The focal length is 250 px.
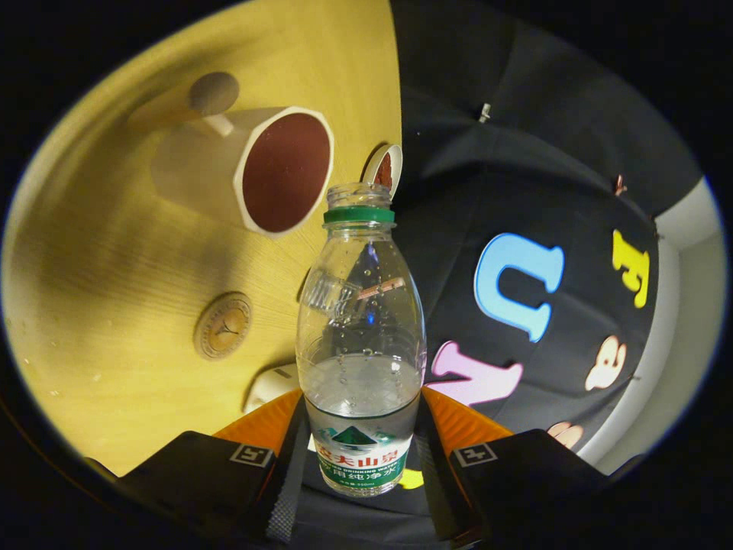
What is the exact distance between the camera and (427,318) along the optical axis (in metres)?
0.666

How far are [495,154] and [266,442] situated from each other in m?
1.040

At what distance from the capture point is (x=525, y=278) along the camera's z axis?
2.156ft

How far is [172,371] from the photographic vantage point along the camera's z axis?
179 mm

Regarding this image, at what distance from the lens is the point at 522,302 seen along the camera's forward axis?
2.111 feet

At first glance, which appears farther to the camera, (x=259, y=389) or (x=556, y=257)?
(x=556, y=257)

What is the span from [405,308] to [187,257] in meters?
0.192

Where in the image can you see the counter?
[114,252]

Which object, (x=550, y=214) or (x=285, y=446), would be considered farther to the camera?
(x=550, y=214)

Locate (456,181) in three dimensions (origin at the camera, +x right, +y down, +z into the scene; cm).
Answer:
(30.6, -36.8, 75.9)

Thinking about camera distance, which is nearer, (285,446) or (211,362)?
(285,446)

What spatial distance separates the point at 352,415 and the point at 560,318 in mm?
826

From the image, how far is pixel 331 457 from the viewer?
9.8 cm

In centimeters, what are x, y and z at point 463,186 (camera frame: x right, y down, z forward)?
(32.6, -34.6, 75.0)

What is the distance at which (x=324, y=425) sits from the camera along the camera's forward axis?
0.097 m

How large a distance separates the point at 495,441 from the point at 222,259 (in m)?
0.266

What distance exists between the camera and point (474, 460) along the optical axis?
0.054 m

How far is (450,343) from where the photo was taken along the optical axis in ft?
2.110
